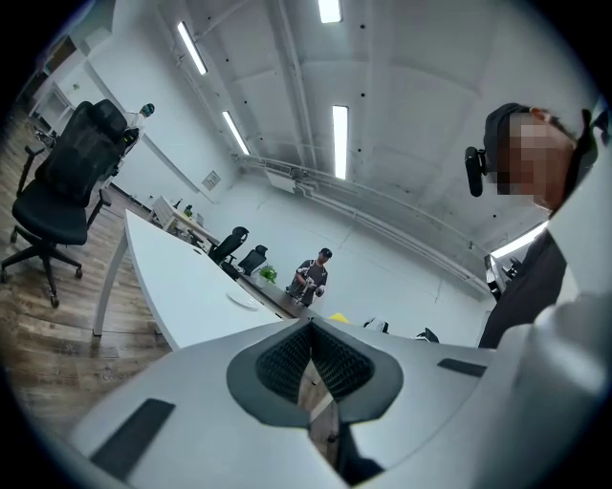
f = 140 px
nearest pick (the surface at [376, 247], the surface at [191, 284]):
The surface at [191, 284].
depth of the surface at [425, 327]:
7.4 feet.
sensor-to-surface at [395, 196] distance:
9.9 feet.
